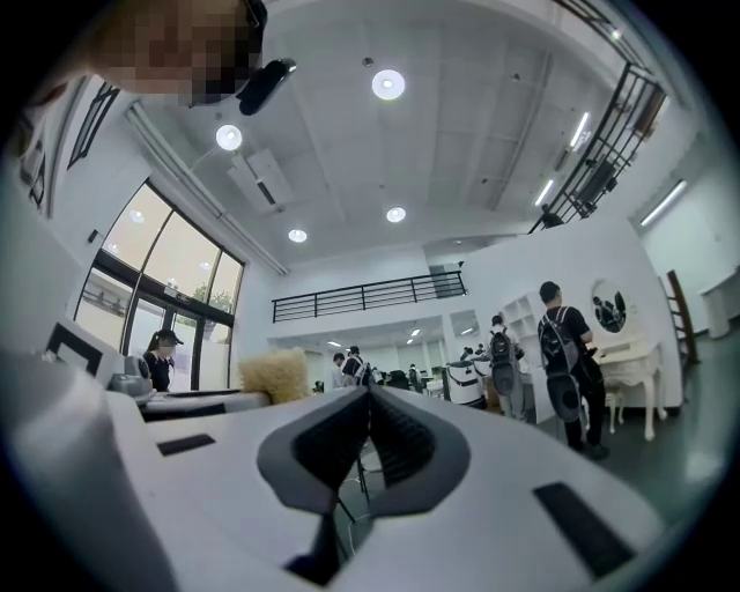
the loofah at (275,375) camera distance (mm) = 142
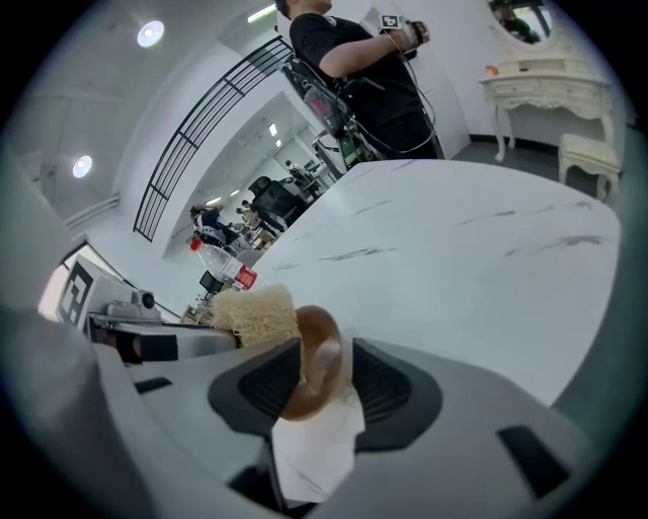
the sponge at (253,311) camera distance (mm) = 103
